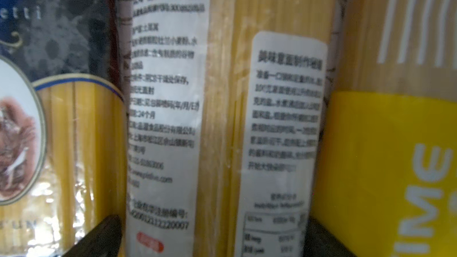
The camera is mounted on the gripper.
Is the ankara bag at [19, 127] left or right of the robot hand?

Left.

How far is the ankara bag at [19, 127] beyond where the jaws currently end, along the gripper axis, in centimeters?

About 0.6 cm.

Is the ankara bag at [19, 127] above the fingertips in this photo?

Yes.

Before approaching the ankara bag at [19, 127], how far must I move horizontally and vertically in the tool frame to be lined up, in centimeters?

7.5 cm left, 4.9 cm up.

